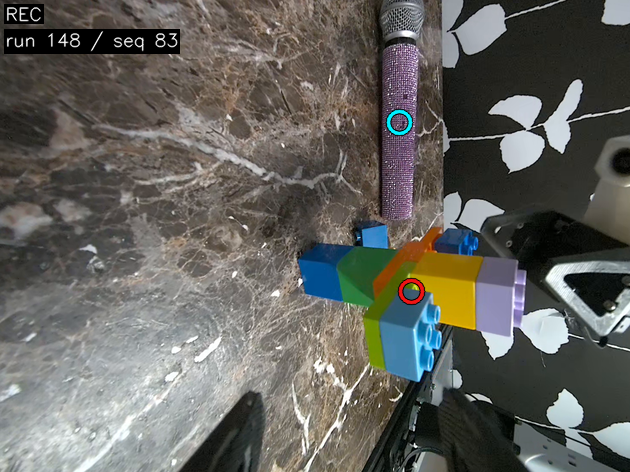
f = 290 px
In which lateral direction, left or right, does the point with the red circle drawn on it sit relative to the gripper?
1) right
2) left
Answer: 1)
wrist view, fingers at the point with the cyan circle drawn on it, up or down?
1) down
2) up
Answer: 2)
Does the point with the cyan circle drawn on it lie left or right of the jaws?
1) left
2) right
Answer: 2)
